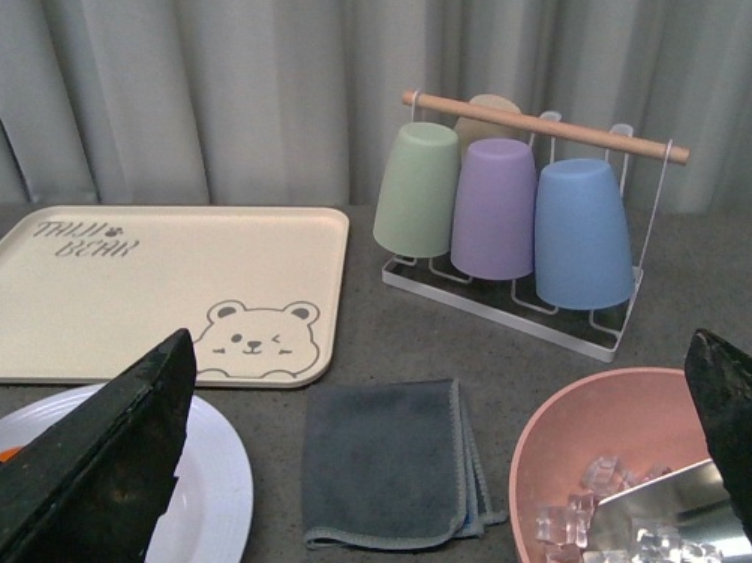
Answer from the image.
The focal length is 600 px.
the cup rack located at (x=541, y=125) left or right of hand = Right
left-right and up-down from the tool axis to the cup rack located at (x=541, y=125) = Right: 0.130 metres and down: 0.123 metres
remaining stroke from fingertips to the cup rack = 0.408 metres
